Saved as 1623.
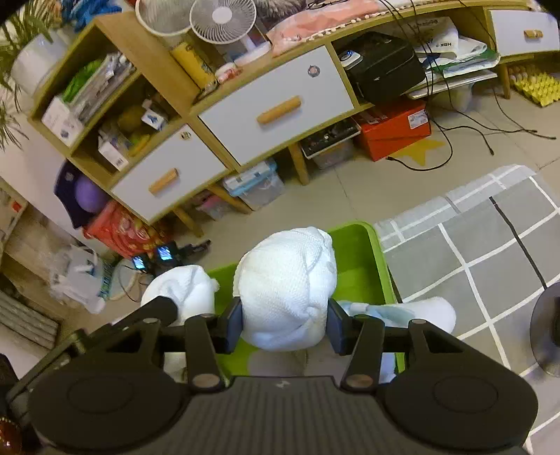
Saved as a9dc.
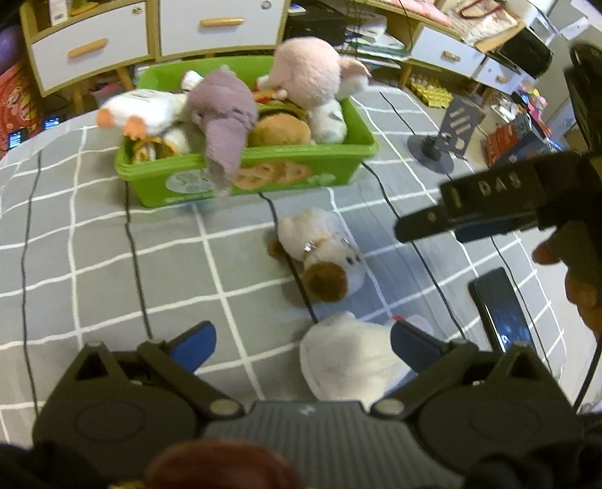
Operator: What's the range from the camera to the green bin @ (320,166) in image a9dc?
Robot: 27.0 cm.
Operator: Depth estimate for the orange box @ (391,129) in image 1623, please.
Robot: 66.8 cm.
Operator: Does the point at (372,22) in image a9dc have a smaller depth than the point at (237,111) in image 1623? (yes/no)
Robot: No.
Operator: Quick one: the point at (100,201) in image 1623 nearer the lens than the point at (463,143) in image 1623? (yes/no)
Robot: No.
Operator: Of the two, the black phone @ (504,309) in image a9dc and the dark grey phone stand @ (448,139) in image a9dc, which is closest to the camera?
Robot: The black phone.
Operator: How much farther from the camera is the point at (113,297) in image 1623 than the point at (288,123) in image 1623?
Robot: 49.4 cm.
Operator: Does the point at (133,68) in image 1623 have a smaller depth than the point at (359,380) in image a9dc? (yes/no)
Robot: No.
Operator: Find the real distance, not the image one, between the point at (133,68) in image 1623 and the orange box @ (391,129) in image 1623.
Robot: 71.9 cm.
